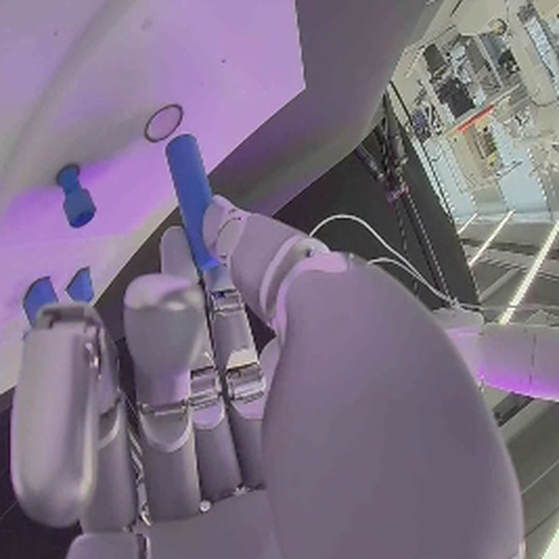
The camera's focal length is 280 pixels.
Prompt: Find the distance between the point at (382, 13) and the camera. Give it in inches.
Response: 6.9in

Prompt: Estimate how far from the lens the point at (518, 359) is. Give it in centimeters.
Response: 32.8cm

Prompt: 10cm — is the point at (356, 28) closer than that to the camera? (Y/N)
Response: N

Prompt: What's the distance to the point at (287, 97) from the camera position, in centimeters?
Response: 21.5cm

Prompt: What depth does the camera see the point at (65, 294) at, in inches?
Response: 7.3in

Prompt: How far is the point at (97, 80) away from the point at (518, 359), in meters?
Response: 0.515m

